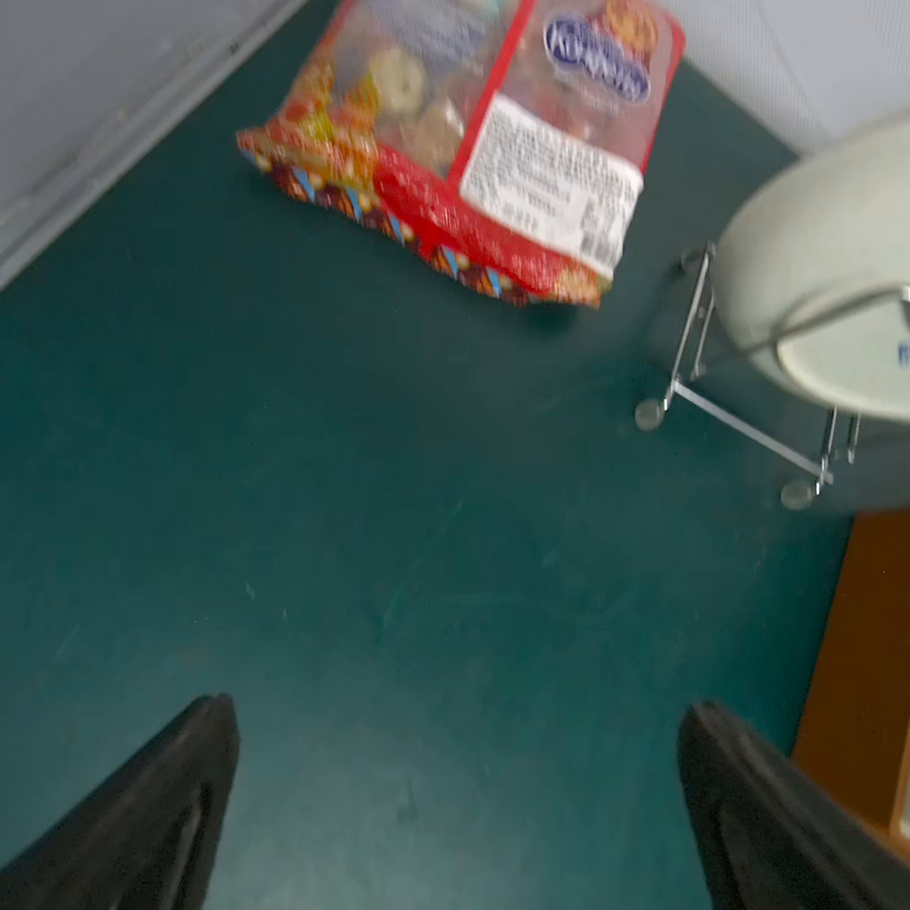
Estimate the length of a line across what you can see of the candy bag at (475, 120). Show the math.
Real size ~ 19.3 cm
Endpoints: (302, 67), (642, 171)
Size in the image = sqrt((642 - 302)**2 + (171 - 67)**2) = 356 px
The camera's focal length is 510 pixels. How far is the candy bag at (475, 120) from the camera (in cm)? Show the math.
Distance from the camera = focal length * real size / size in the image = 510 * 19.3 / 356 = 27.6 cm
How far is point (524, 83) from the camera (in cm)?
28.3
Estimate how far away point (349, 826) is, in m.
0.223
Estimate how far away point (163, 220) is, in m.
0.262
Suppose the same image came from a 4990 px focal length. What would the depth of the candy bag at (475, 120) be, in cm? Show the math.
Distance from the camera = focal length * real size / size in the image = 4990 * 19.3 / 356 = 270.5 cm
